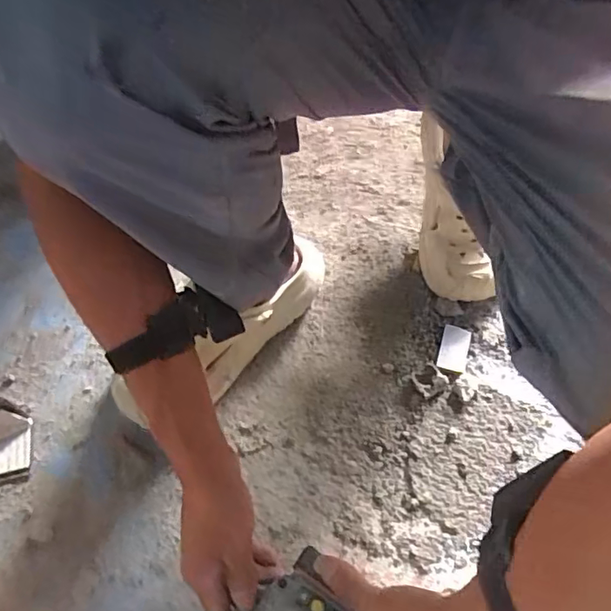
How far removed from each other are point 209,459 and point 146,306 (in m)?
0.14

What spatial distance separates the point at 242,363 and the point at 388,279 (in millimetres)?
225

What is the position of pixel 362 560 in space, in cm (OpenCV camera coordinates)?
(5.7, 25.4, 53.2)

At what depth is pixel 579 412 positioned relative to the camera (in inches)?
10.28

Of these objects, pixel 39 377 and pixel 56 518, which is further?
pixel 39 377

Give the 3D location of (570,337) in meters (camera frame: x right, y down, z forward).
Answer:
(0.136, 0.016, 0.274)

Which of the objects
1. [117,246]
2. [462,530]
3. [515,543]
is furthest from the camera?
[462,530]

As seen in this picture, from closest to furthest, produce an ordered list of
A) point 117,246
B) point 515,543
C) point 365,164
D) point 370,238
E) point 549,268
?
point 515,543 < point 549,268 < point 117,246 < point 370,238 < point 365,164

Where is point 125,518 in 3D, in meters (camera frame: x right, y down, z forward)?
(-0.190, 0.225, 0.565)

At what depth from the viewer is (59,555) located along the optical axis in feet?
1.81

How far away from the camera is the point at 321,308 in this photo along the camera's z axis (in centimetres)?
69.6

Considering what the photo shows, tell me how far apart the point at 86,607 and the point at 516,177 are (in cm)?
54.4

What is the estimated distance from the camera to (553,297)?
0.29 metres

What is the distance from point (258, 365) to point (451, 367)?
230 mm

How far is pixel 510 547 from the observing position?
0.27 m

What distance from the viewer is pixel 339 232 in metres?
0.76

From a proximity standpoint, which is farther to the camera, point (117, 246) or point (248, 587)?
point (248, 587)

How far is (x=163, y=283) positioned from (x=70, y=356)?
31.6 cm

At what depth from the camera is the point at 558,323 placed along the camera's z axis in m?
0.28

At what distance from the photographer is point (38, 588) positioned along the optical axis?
0.54 metres

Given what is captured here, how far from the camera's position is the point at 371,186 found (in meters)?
0.81

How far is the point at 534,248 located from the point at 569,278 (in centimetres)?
3.1
